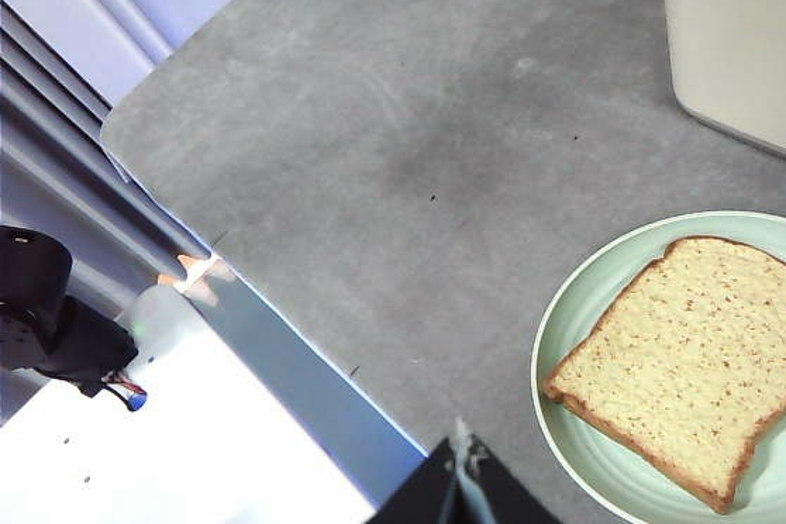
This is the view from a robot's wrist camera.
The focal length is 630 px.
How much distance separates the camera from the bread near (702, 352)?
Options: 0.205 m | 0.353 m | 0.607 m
0.353 m

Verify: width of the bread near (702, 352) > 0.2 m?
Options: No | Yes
No

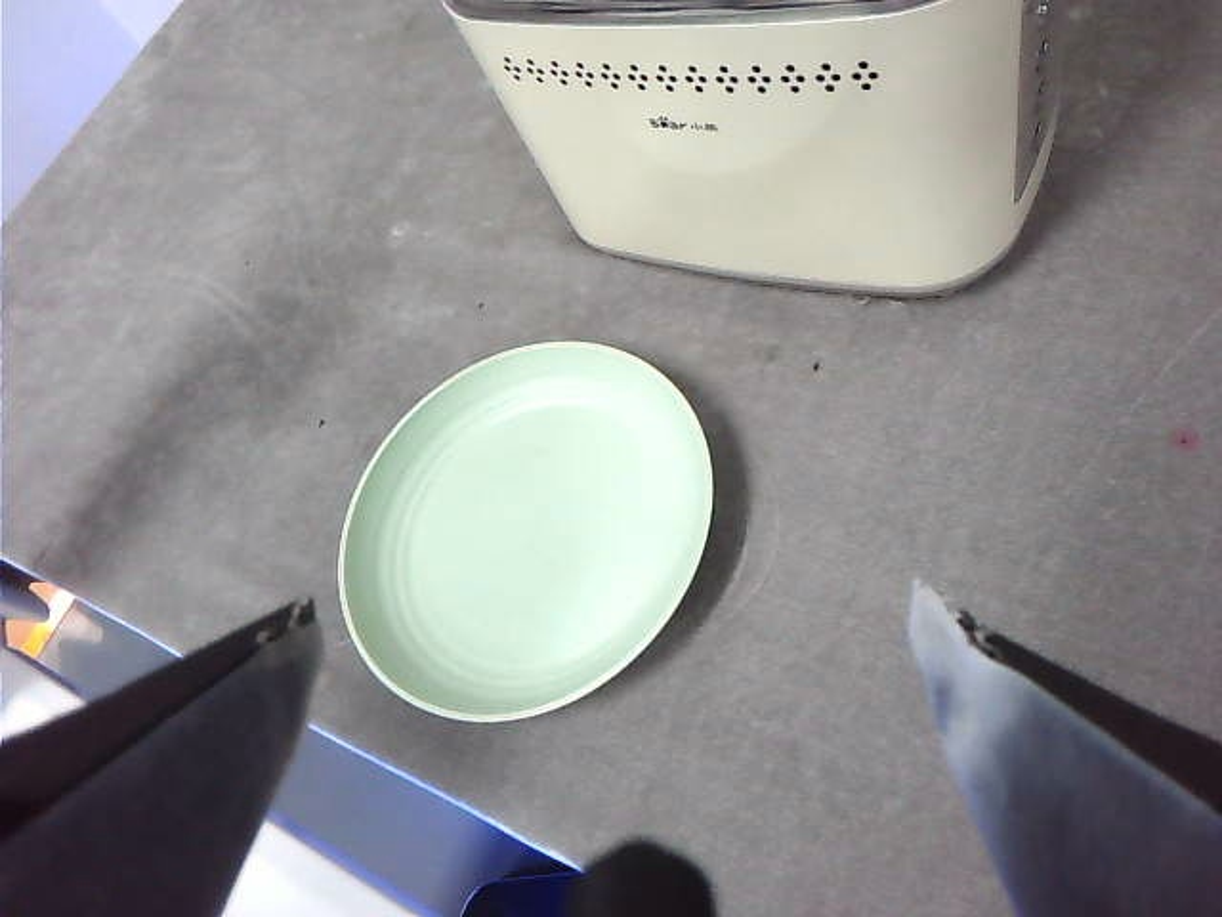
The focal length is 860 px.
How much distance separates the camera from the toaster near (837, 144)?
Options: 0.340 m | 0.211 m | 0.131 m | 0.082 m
0.340 m

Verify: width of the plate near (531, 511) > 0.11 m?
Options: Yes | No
Yes

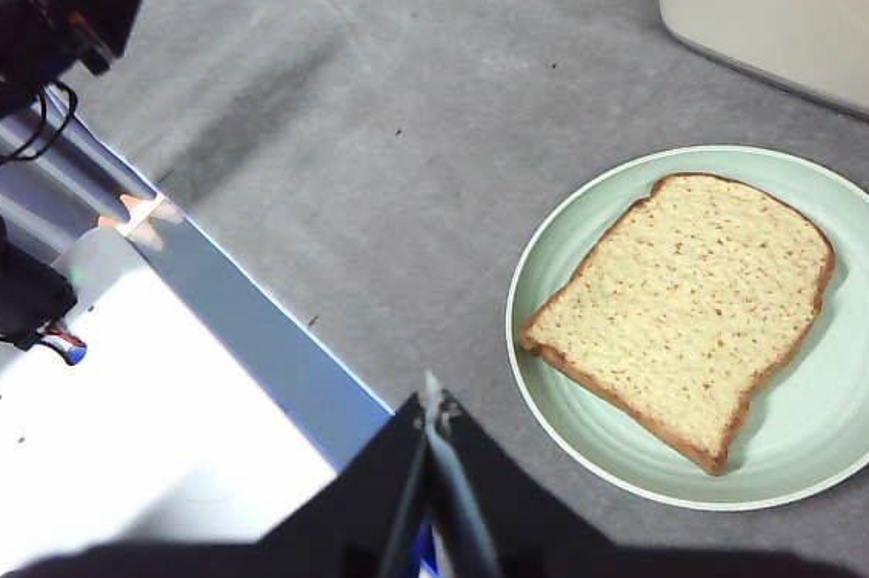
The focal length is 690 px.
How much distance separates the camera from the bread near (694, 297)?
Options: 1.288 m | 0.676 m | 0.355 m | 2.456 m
0.355 m

